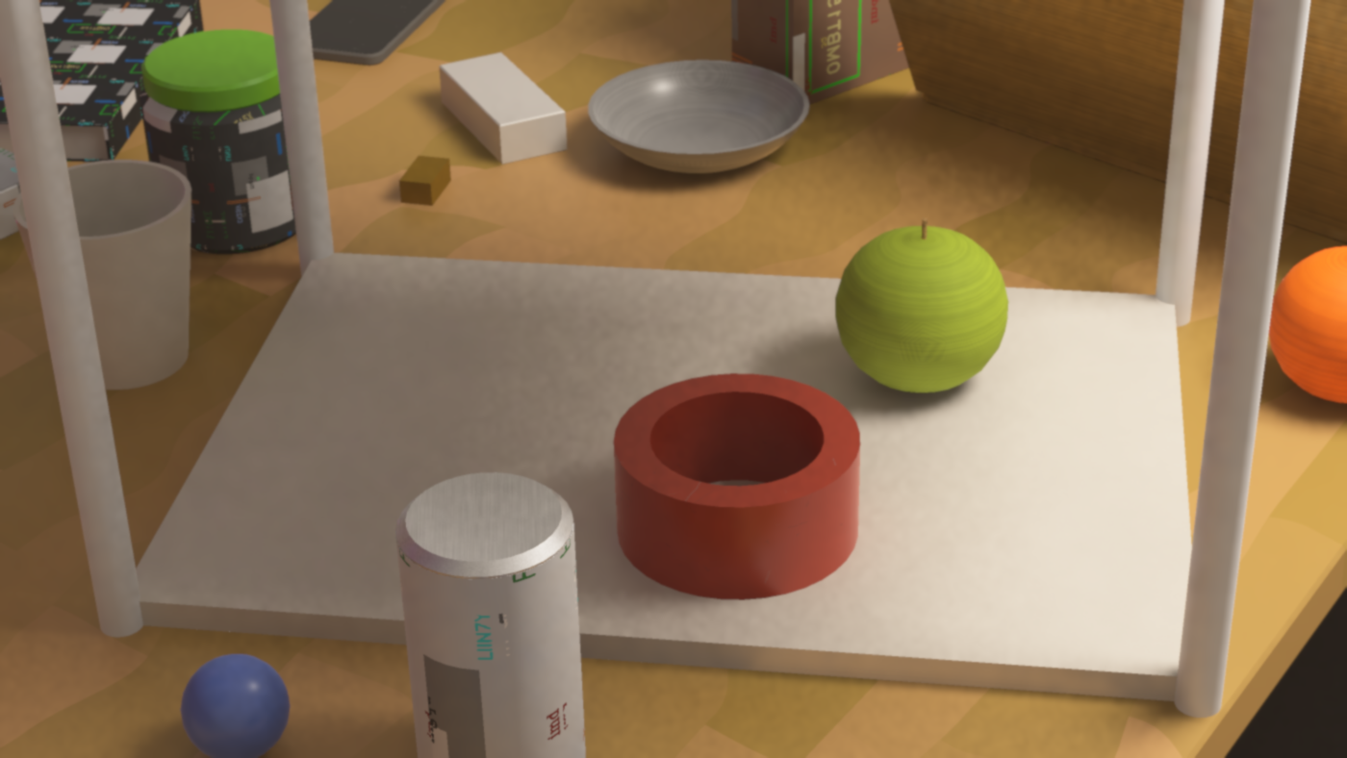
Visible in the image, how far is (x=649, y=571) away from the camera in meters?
1.03

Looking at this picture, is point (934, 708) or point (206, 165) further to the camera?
point (206, 165)

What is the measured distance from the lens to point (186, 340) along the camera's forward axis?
1218 mm

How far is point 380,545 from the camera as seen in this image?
1.06 meters

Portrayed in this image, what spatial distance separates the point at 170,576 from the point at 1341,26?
2.044 ft

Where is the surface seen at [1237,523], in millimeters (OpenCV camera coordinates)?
(217, 56, 918)

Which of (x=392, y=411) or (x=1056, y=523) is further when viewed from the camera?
(x=392, y=411)

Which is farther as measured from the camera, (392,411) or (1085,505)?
(392,411)

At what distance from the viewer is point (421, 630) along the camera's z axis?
0.88 metres

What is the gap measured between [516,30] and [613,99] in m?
0.17

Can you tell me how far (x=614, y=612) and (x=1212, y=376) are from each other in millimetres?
276

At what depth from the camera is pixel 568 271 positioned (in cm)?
127.1

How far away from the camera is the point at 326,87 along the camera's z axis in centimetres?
151.2

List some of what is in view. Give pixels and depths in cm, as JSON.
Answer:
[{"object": "can", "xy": [492, 619], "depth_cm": 86.9}, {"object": "jar", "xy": [222, 136], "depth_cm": 127.9}]

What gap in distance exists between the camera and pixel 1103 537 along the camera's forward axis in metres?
1.05

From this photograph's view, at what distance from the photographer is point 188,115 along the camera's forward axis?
4.192 ft

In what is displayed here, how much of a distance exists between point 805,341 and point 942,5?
0.28 meters

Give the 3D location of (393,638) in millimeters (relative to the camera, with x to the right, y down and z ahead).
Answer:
(-119, 111, 1017)
